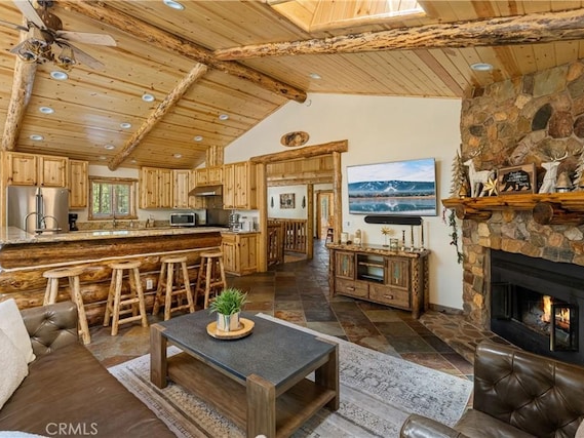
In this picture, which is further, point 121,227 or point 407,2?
point 121,227

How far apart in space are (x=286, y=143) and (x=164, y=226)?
162 inches

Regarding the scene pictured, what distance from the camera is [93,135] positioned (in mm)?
5912

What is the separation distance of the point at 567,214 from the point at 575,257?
39cm

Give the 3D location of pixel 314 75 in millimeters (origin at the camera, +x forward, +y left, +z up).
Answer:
(4611, -328, 2106)

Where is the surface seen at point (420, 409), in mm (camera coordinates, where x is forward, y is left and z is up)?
(2211, -896, -1335)

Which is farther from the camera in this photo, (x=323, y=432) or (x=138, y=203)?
(x=138, y=203)

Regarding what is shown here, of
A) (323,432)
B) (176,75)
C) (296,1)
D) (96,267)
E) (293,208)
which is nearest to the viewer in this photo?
(323,432)

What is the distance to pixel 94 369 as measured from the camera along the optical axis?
74.0 inches

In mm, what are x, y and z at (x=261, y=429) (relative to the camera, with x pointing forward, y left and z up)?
(1668, 165, -1118)

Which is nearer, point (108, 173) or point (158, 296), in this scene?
point (158, 296)

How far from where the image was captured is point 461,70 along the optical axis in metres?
3.23

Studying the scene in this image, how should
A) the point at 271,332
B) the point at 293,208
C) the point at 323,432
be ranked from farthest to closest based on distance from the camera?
1. the point at 293,208
2. the point at 271,332
3. the point at 323,432

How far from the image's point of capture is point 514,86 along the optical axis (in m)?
3.27

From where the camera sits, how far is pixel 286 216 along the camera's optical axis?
1219 cm

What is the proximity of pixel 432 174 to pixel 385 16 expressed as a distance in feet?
7.44

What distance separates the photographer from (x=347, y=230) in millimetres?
5253

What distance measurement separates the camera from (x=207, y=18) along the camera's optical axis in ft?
10.8

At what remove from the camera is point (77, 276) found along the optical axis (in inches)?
125

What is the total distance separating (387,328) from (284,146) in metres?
3.91

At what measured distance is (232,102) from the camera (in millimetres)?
5789

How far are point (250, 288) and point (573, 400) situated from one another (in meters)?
4.40

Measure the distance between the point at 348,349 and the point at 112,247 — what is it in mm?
3018
